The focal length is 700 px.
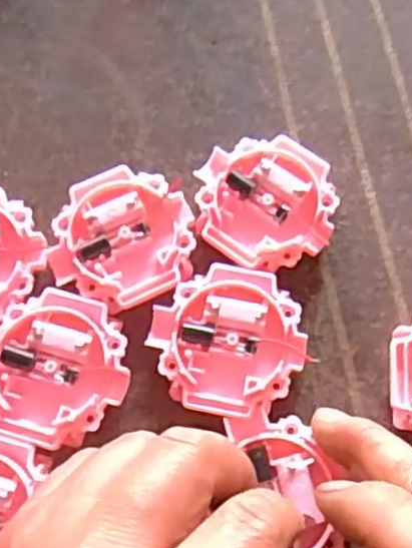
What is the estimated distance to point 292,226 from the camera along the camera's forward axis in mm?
264

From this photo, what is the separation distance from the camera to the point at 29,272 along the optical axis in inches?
10.34

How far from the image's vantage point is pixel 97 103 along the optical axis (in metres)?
0.29

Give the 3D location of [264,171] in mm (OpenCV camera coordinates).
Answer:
(23, -40, 266)

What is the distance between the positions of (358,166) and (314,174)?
26mm

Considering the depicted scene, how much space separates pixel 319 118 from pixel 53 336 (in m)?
0.14

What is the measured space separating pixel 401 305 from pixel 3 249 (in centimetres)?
15.2

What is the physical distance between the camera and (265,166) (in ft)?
0.88

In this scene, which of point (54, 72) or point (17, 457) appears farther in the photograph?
point (54, 72)

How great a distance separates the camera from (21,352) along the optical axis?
0.25 meters

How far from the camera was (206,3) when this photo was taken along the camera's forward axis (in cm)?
30.7

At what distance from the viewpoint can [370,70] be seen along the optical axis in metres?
0.29

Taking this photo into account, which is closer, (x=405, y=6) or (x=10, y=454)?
(x=10, y=454)

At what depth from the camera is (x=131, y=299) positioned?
0.849 feet

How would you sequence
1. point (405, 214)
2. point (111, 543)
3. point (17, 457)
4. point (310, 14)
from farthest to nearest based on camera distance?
point (310, 14) > point (405, 214) > point (17, 457) > point (111, 543)

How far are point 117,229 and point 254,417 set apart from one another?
8.5cm

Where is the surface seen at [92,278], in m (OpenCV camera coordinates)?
(-0.042, 0.001, 0.260)

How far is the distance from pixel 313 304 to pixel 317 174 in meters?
0.05

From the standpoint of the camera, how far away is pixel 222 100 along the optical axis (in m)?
0.29

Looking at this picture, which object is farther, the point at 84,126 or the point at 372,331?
the point at 84,126

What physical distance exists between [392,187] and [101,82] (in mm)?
131

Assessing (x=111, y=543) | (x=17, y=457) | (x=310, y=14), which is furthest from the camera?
(x=310, y=14)

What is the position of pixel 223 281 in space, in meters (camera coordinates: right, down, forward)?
(0.006, 0.002, 0.257)
